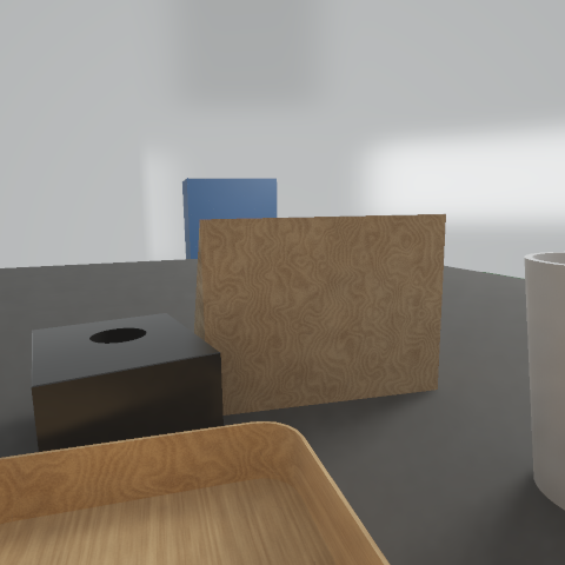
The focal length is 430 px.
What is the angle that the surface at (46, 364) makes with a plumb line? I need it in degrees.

90°.

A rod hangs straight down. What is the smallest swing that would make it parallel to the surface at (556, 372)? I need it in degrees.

6°.

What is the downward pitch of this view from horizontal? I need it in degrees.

9°.

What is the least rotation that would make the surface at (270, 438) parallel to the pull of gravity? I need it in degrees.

0°.

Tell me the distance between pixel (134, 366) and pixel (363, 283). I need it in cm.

15cm.

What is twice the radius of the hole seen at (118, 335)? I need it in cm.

3cm.

